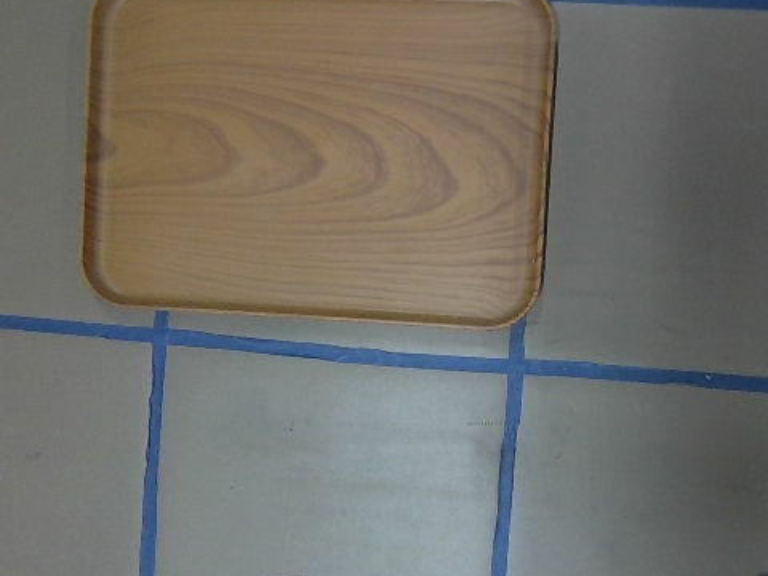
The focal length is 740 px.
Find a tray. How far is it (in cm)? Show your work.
Location: (317, 146)
Edges: (88, 136), (548, 156)
Size in pixels = √((548 - 88)² + (156 - 136)²) = 460 px
Actual size ≈ 30.8 cm
Distance from the camera = focal length · actual size / size in pixels = 740 · 30.8 / 460 = 49.5 cm
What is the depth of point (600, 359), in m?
0.479
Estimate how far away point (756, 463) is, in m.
0.473
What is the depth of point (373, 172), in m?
0.484
